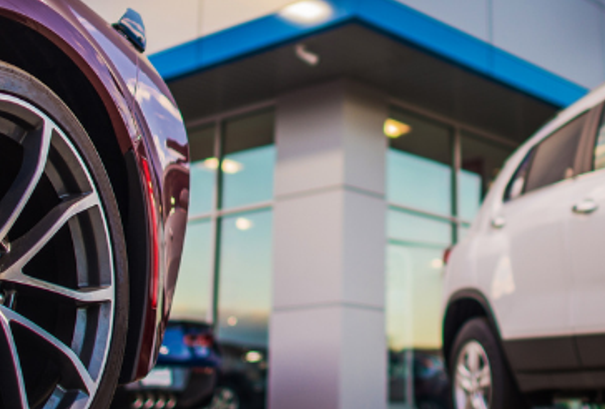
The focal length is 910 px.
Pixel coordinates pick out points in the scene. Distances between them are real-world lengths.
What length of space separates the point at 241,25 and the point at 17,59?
9060 mm

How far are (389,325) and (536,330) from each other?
268 inches

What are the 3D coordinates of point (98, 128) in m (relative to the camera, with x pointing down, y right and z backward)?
(-0.21, -0.55, -2.48)

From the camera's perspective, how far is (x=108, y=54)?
2478mm

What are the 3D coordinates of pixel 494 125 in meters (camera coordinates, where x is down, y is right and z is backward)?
(-1.20, 2.93, -13.90)

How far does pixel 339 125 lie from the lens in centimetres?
1164

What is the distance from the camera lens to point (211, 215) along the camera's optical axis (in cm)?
1321

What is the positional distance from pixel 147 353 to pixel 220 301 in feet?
33.6

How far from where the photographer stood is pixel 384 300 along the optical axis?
11.5m

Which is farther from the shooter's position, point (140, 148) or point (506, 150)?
point (506, 150)

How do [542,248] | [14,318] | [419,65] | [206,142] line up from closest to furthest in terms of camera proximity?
[14,318] < [542,248] < [419,65] < [206,142]

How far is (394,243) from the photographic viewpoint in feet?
39.8

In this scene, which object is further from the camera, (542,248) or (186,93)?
(186,93)

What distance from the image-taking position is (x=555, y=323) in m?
4.79

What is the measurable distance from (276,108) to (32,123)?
1042 centimetres

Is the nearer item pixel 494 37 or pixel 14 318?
pixel 14 318

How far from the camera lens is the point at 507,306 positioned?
16.8 ft

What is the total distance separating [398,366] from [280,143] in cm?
335

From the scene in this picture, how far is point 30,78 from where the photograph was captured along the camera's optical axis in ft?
7.09

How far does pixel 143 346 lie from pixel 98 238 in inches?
13.4

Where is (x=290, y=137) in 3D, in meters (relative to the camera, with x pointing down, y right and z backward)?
(-0.90, -0.17, -12.16)

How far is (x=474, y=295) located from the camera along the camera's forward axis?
5.48 m

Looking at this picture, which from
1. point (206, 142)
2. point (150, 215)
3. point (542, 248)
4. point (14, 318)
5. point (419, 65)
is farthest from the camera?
point (206, 142)
